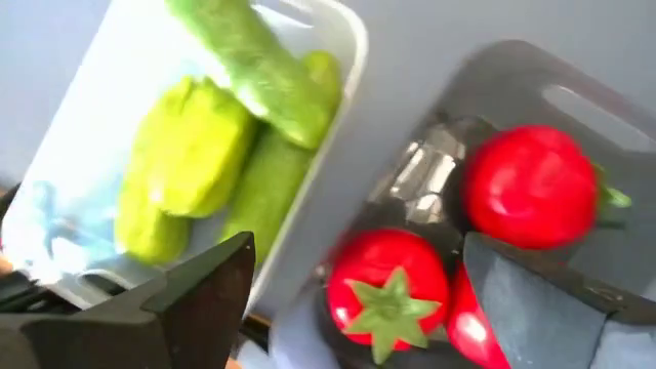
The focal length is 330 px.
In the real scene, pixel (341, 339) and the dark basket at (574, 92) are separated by 235mm, point to point.
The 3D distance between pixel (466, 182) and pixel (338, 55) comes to 131mm.
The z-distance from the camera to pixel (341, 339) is 234mm.
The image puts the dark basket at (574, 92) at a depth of 224mm.
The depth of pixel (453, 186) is 232mm.
